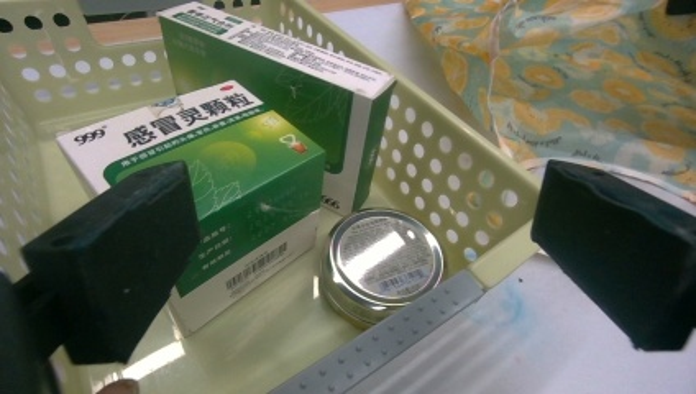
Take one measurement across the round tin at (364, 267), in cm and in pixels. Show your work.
Real size: about 6.8 cm
Edges: (324, 293), (426, 229)
Apparent size = sqrt((426 - 324)^2 + (293 - 229)^2) = 120 px
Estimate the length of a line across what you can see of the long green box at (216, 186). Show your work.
Real size: about 10.1 cm
Edges: (161, 103), (273, 271)
Apparent size = sqrt((273 - 161)^2 + (271 - 103)^2) = 202 px
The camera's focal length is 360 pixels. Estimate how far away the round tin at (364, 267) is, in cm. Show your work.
Depth = focal length * real size / apparent size = 360 * 6.8 / 120 = 20.4 cm
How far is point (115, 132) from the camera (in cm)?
15.4
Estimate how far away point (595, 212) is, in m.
0.071
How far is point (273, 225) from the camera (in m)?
0.169
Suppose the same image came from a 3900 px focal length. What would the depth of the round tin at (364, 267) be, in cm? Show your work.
Depth = focal length * real size / apparent size = 3900 * 6.8 / 120 = 221.0 cm
